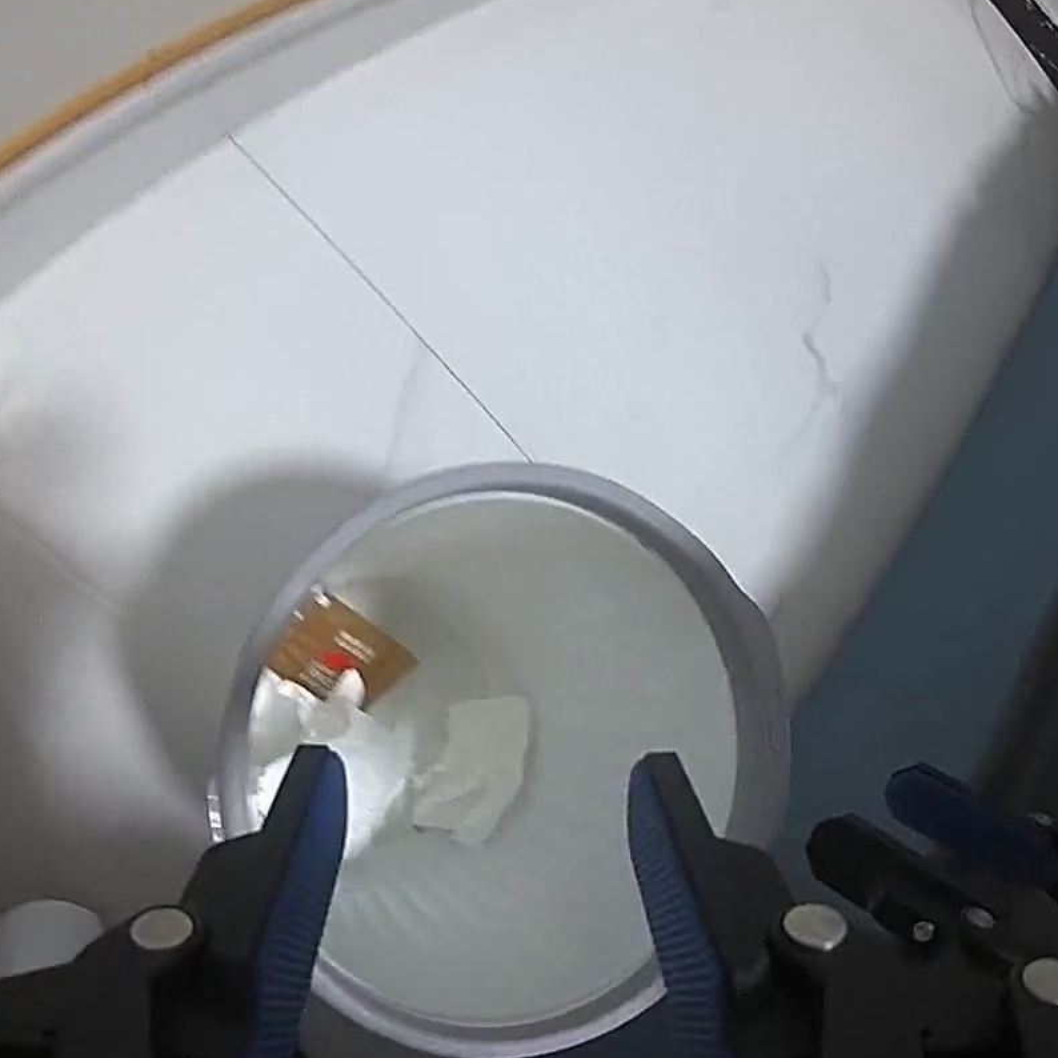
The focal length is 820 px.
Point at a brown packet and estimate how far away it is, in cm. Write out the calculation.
Position in the image: (329, 636)
Edge pixels: (320, 699), (366, 619)
Size in the image = sqrt((366 - 320)^2 + (699 - 619)^2) = 92 px
Physical size: about 4.8 cm
Depth = focal length * physical size / size in the image = 820 * 4.8 / 92 = 42.8 cm
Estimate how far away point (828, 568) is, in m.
0.58
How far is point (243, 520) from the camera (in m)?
0.44
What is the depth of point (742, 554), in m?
0.56
